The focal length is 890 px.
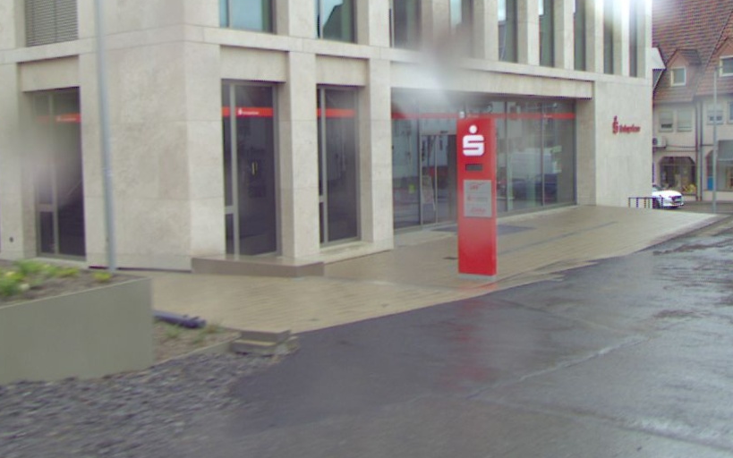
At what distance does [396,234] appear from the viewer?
22.0m

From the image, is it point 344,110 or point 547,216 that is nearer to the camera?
point 344,110

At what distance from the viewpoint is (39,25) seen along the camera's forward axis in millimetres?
16441

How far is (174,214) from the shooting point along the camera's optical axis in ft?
47.6

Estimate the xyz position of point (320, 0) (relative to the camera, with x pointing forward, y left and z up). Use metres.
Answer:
(17.62, 0.93, 4.40)

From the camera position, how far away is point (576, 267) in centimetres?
1471

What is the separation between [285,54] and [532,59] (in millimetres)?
11080

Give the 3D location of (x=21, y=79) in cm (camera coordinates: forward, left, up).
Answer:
(1668, 678, 282)

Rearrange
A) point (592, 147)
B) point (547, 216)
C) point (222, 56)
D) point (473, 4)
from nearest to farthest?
point (222, 56)
point (473, 4)
point (547, 216)
point (592, 147)

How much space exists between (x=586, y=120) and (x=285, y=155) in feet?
54.2

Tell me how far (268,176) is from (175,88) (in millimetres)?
2863

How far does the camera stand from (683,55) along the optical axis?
6121 centimetres

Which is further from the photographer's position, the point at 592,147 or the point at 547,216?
the point at 592,147

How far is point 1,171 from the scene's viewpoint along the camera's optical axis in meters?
17.1

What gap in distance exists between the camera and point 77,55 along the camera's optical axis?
1569cm

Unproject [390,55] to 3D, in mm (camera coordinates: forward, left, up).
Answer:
(19323, -500, 3614)

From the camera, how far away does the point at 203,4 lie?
564 inches

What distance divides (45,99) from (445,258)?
8.48 m

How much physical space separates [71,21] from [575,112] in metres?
19.1

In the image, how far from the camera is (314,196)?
17.1 metres

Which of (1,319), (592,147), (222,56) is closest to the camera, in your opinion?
(1,319)

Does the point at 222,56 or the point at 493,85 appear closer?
the point at 222,56

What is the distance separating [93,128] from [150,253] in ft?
8.26
